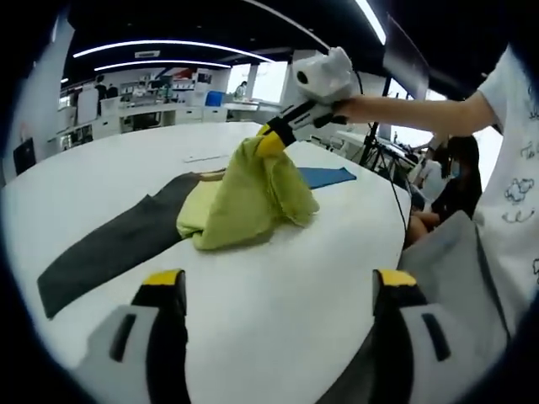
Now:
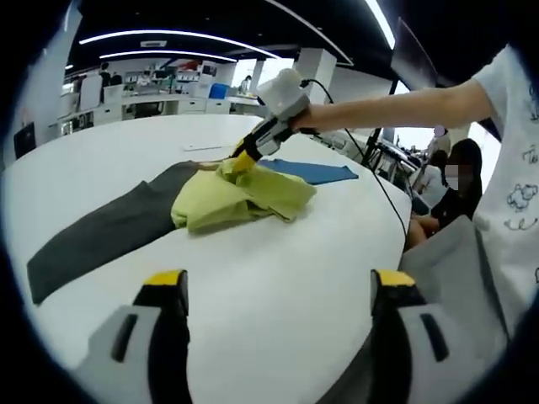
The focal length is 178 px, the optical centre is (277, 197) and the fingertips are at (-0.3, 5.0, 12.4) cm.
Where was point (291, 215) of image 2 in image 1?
[293, 221]
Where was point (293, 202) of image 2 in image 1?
[294, 208]
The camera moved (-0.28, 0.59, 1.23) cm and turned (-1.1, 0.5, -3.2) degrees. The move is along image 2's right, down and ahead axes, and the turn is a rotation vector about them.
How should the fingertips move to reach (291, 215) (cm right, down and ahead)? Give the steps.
In image 1: (293, 221)
Lens distortion: small
With the camera's turn undone = (293, 221) rotated by (1.1, -0.5, 3.2) degrees = (290, 218)
Disparity in y = 218 - 215 = 3 px, too small to triangulate
Depth ≈ 31.7 cm
Right of the camera = (x - centre x) × depth / focal length = (291 - 277) × 31.7 / 178 = 2.5 cm
Down from the camera = (y - centre y) × depth / focal length = (215 - 197) × 31.7 / 178 = 3.2 cm
From the fingertips = (right, down, depth) - fingertips = (2.5, 3.2, 31.7) - (-0.3, 5.0, 12.4) = (2.8, -1.8, 19.3) cm
Is that point where the fingertips would close? no
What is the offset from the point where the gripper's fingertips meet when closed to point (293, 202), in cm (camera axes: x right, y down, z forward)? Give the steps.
In image 1: (294, 208)
Lens distortion: small
With the camera's turn undone = (294, 208) rotated by (1.1, -0.5, 3.2) degrees = (292, 205)
Disparity in y = 205 - 202 = 3 px, too small to triangulate
Depth ≈ 34.1 cm
Right of the camera = (x - centre x) × depth / focal length = (293 - 277) × 34.1 / 178 = 3.1 cm
Down from the camera = (y - centre y) × depth / focal length = (202 - 197) × 34.1 / 178 = 1.0 cm
From the fingertips = (right, down, depth) - fingertips = (3.1, 1.0, 34.1) - (-0.3, 5.0, 12.4) = (3.4, -4.0, 21.7) cm
Is that point where the fingertips would close? no
